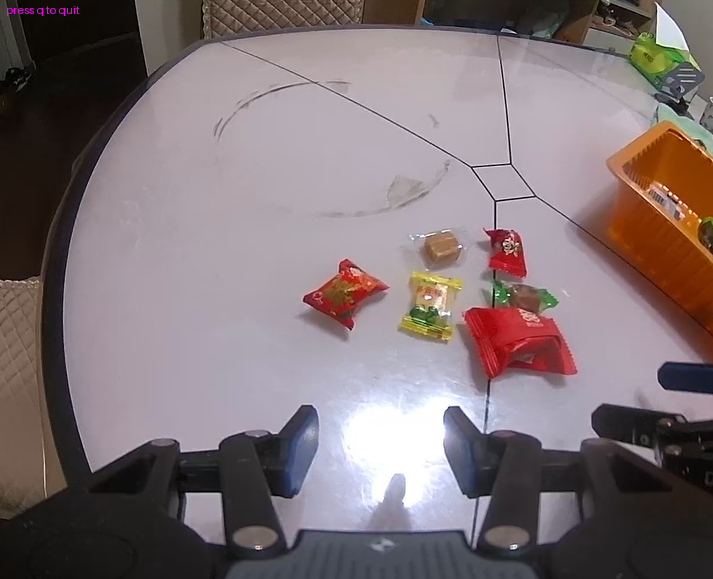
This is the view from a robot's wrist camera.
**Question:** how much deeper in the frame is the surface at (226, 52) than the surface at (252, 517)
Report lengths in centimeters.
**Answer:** 41.2 centimetres.

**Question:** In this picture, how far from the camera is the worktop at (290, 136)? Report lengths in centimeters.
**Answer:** 36.8 centimetres.

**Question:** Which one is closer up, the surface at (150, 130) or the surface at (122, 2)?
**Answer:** The surface at (150, 130).

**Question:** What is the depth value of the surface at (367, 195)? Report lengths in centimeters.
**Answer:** 32.8 centimetres.

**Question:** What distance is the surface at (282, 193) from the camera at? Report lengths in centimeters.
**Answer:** 32.4 centimetres.

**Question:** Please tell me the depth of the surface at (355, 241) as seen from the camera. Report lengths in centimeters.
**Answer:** 30.0 centimetres.

